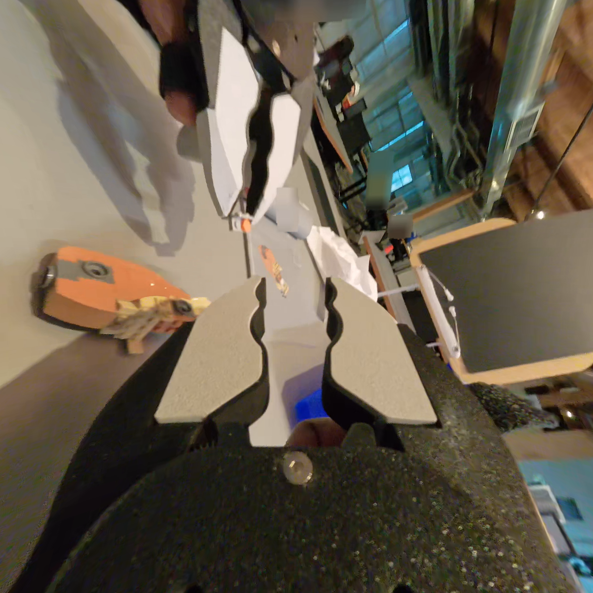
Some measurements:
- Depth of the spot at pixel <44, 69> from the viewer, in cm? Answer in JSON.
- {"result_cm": 17.2}
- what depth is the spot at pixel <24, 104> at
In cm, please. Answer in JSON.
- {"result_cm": 15.4}
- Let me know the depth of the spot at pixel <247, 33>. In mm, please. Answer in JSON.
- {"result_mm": 143}
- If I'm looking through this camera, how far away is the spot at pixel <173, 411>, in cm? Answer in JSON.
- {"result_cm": 6.3}
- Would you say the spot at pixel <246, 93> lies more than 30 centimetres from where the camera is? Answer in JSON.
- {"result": false}
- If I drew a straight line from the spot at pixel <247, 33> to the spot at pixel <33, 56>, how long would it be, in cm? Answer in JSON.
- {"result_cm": 15.2}
